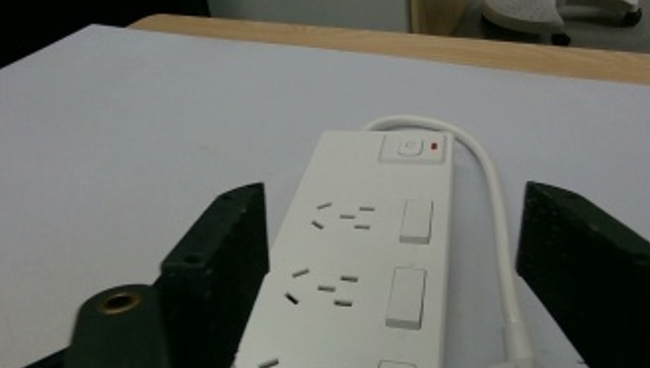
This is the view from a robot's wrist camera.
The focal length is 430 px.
Depth estimate for the spot at pixel (543, 170), please. Use centimetres. Roughly 25.4 centimeters.
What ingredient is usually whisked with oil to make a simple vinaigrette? Vinegar
Which is further off, the spot at pixel (175, 40) or the spot at pixel (18, 361)? The spot at pixel (175, 40).
What's the distance from my viewpoint to the spot at pixel (623, 90) (centimetres)? It's 29.9 centimeters away.
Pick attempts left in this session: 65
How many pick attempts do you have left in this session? I have 65 pick attempts left.
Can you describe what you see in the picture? A white power strip with sockets, switches and a white cable lies on a pale tabletop between two dark gripper fingers, with a wooden edge and part of a wheeled base in the background.
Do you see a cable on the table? Yes, there is a cable on the table.
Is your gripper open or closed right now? My gripper is open.
the depth at the strip @ (362, 281) (centimetres)? It's about 18.9 centimeters away.
